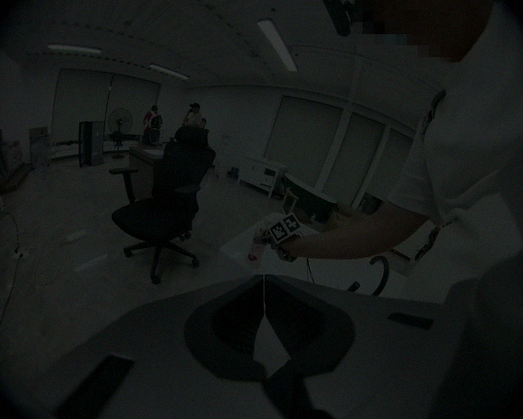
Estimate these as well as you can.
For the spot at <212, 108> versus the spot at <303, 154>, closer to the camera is the spot at <303, 154>.
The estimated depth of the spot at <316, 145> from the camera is two hundred ninety-eight centimetres.
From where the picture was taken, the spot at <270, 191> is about three hundred sixteen centimetres away.
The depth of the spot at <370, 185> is two hundred sixty-three centimetres.
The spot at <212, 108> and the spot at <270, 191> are three hundred thirty-nine centimetres apart.
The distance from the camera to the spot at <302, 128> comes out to three hundred centimetres.
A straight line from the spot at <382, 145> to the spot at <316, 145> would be one hundred forty-nine centimetres long.
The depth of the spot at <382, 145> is two hundred twenty-six centimetres.
